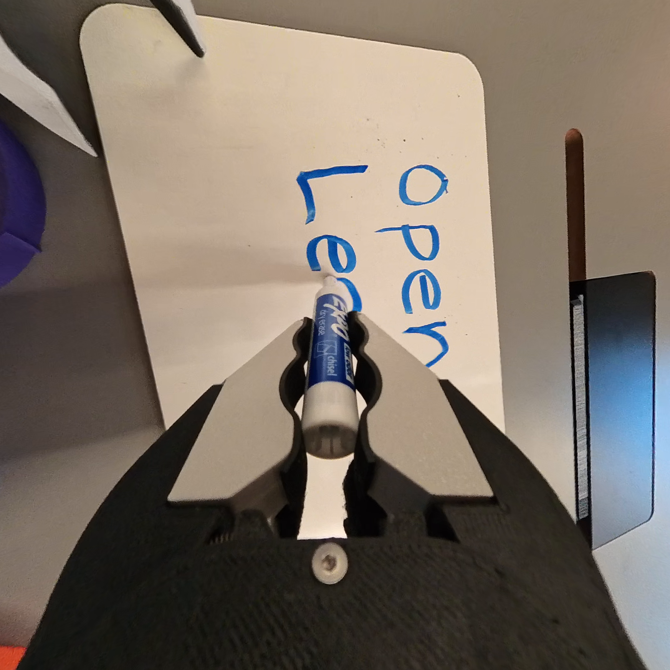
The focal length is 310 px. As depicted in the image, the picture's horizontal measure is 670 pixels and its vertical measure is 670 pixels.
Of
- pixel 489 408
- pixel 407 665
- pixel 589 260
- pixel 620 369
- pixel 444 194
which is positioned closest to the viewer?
pixel 407 665

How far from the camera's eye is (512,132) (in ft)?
0.756

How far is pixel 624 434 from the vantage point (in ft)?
0.965

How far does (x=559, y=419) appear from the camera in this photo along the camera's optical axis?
26.3cm

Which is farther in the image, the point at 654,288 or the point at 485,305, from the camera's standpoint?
the point at 654,288

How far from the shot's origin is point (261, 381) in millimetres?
95

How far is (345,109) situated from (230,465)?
20.4 centimetres

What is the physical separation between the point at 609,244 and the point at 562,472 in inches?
7.98

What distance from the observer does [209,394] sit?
3.54 inches

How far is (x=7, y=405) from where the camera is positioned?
143 millimetres

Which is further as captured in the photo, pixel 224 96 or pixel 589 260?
pixel 589 260

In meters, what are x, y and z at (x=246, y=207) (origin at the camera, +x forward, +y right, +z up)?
(0.173, -0.049, 0.069)

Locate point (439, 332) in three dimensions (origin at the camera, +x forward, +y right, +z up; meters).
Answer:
(0.218, 0.074, 0.001)

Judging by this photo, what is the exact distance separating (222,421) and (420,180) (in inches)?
7.72

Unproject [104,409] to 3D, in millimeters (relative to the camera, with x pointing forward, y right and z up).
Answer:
(155, -117, -38)

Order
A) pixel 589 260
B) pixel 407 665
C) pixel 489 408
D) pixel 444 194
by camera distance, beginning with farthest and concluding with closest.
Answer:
pixel 589 260, pixel 489 408, pixel 444 194, pixel 407 665

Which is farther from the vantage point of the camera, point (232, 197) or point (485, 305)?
point (485, 305)

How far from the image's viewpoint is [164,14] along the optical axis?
14.5cm

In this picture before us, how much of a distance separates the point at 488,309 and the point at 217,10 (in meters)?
0.237

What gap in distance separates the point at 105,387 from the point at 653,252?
448 millimetres

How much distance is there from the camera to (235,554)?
0.050 metres

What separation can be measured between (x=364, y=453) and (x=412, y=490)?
0.013m

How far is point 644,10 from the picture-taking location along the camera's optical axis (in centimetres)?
26.9
